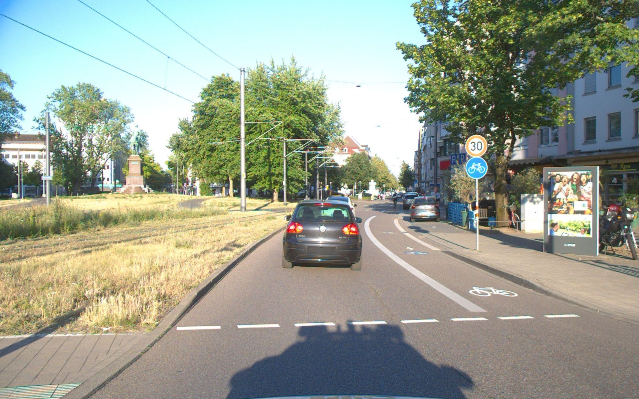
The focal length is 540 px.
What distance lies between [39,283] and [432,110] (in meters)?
23.7

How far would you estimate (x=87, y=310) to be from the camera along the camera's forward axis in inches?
271

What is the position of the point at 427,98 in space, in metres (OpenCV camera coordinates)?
(4.97, -4.51, 26.08)

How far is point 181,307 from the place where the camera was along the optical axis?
7200 millimetres

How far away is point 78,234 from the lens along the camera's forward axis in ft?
66.7

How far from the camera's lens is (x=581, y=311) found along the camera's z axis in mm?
7761

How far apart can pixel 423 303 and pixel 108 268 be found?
639 centimetres

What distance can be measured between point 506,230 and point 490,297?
15.7 m

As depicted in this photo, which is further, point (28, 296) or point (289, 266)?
point (289, 266)

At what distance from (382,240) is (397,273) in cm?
863

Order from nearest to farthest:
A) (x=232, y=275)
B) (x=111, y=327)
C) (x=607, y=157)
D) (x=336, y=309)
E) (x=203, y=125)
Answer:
1. (x=111, y=327)
2. (x=336, y=309)
3. (x=232, y=275)
4. (x=607, y=157)
5. (x=203, y=125)

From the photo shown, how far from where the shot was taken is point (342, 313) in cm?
732

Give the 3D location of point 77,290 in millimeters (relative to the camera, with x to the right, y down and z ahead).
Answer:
(-3731, 1357, 8096)

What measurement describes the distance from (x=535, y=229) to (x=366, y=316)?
17.8m

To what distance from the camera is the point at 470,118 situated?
86.5 ft

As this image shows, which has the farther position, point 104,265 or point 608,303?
point 104,265

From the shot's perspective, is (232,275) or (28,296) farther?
(232,275)

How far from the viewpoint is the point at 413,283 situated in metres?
10.0

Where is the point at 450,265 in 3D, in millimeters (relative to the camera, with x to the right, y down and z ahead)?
(3034, 1600, 12953)

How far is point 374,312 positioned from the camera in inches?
295

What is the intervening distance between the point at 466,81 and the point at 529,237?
9468mm

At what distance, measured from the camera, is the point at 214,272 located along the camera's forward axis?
1037cm

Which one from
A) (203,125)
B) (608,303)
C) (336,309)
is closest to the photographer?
(336,309)
